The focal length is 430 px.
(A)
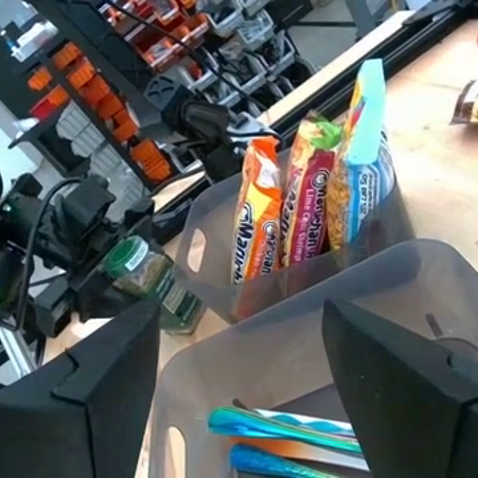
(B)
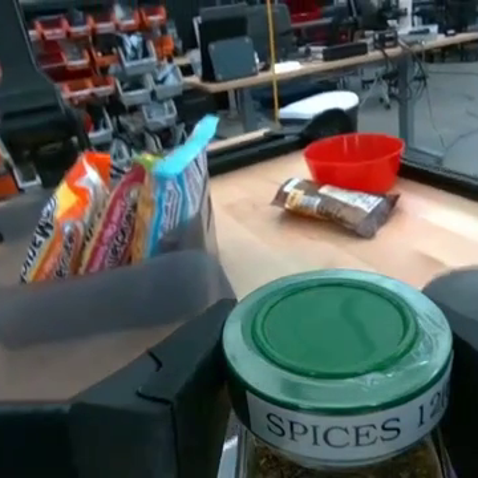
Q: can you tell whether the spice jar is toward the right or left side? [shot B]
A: right
